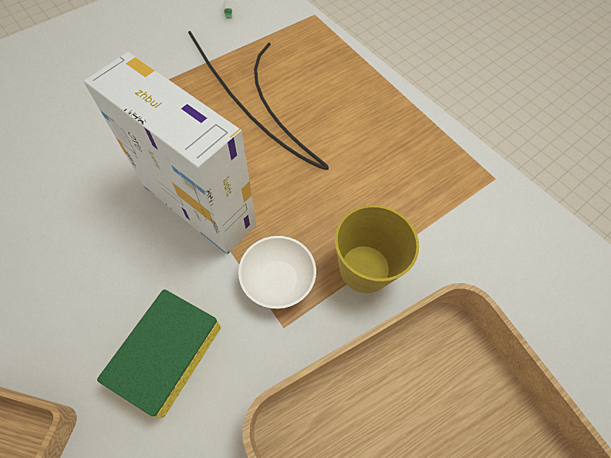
(1) Along the viewing direction, how far away is the cup @ x=375, y=247, in millimetres?
Solution: about 518 mm
(2) Please give distance of the plug @ x=227, y=8 from the sponge @ x=160, y=354. [millimetres]
Solution: about 595 mm
(3) What's the camera's distance to the sponge @ x=160, y=354, in millimetres?
Solution: about 422 mm
(4) what is distance of the plug @ x=227, y=8 to the camera
[millimetres]
Solution: about 716 mm
(5) What distance is the bowl @ x=277, y=272 from the camera at, in millimetres?
Solution: about 501 mm
